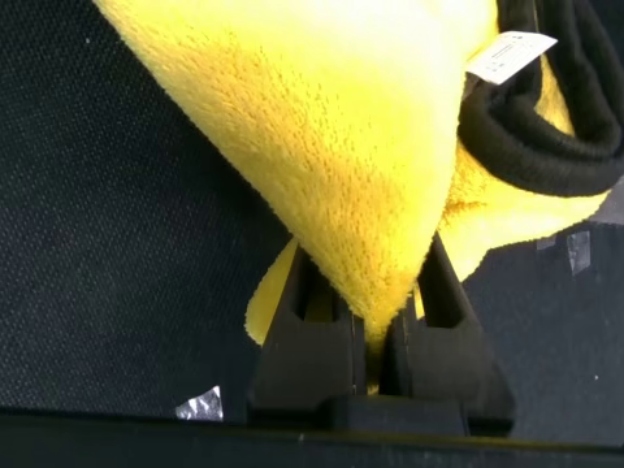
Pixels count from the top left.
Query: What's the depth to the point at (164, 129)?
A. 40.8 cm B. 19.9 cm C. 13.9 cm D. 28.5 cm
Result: C
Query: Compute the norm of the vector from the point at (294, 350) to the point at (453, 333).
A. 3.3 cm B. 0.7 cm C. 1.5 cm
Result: A
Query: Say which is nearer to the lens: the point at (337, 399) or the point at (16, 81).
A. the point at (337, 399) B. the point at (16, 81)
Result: A
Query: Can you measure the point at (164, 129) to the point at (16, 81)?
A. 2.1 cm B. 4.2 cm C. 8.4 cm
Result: B
